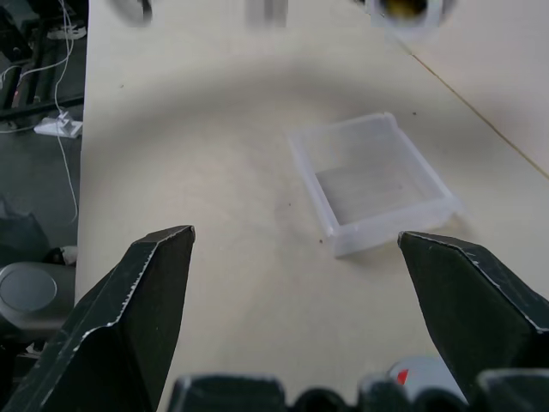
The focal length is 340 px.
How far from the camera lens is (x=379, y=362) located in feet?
0.654

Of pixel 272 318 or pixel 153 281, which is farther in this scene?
pixel 272 318

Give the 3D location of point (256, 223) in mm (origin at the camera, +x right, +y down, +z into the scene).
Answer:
(-11, 15, 271)

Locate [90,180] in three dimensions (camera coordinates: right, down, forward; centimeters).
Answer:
(-16.5, -2.3, 31.2)

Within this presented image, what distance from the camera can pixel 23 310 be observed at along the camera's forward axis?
0.355 metres

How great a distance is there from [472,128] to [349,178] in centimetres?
13.6

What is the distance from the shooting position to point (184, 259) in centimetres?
9.6

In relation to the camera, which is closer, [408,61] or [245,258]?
[245,258]

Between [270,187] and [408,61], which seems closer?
[270,187]

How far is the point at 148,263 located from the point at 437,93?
36.4cm

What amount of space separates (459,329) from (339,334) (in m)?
0.148

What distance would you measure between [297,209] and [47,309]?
0.306 meters

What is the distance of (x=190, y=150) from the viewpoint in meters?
0.325

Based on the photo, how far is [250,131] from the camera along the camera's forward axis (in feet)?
1.098

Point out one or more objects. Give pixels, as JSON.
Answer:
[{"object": "grey lid", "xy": [418, 376]}, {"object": "clear box", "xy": [372, 176]}]

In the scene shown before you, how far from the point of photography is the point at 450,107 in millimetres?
334

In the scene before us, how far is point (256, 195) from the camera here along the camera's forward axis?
0.944 ft

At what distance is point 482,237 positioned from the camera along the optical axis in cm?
24.3
